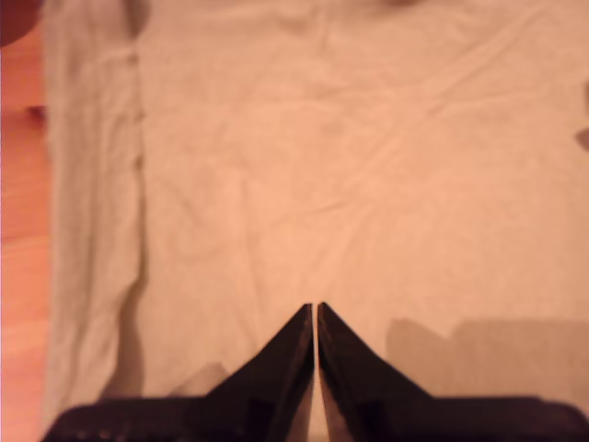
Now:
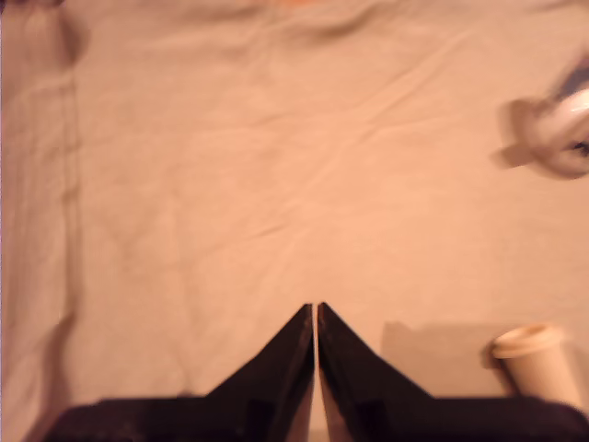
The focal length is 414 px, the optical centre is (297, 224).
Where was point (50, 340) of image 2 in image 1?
[122, 302]
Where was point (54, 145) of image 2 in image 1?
[123, 114]
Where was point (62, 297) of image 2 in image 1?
[133, 261]
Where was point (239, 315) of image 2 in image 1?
[304, 288]
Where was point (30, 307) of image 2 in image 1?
[104, 269]
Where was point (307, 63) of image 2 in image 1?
[371, 34]
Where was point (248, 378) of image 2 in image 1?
on the gripper
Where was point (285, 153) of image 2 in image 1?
[349, 126]
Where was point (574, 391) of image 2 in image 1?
out of view
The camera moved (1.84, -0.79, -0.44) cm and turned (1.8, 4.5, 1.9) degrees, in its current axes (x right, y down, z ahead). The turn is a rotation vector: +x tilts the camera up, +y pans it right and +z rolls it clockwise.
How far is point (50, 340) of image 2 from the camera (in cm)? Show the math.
Match in image 1: (122, 302)
Lens distortion: small
Without the rotation = (122, 302) rotated by (-1.8, -4.5, -1.9) degrees = (84, 325)
Disparity in x = 84 − 50 = 34 px
Pixels from centre = 84 − 297 = -213 px
Depth = (focal length × move right − pixels from centre × move ahead) ÷ disparity = (414 × 1.84 − (-213) × (-0.44)) ÷ 34 = (761.76 − 93.72) ÷ 34 = 668.04 ÷ 34 = 19.6 cm
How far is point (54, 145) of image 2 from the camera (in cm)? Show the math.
Match in image 1: (123, 114)
Lens distortion: small
Without the rotation = (123, 114) rotated by (-1.8, -4.5, -1.9) degrees = (81, 130)
Disparity in x = 81 − 54 = 27 px
Pixels from centre = 81 − 297 = -216 px
Depth = (focal length × move right − pixels from centre × move ahead) ÷ disparity = (414 × 1.84 − (-216) × (-0.44)) ÷ 27 = (761.76 − 95.04) ÷ 27 = 666.72 ÷ 27 = 24.7 cm
